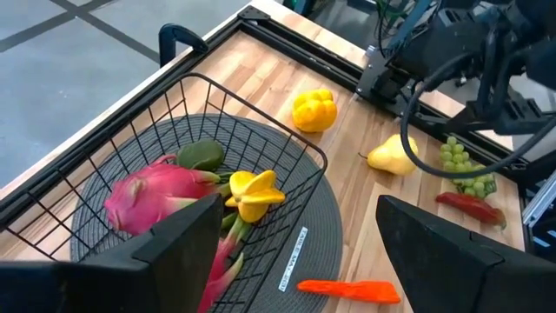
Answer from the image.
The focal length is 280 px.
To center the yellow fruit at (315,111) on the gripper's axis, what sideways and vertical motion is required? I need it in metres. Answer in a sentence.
You'd move 0.051 m right and 0.035 m down.
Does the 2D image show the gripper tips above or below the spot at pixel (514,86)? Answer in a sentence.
The gripper tips appear below the spot at pixel (514,86) in the 2D image.
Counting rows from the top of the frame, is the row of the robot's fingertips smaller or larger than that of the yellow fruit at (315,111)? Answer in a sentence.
The row number is larger for the robot's fingertips.
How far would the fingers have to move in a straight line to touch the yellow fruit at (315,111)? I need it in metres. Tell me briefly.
0.400 m.
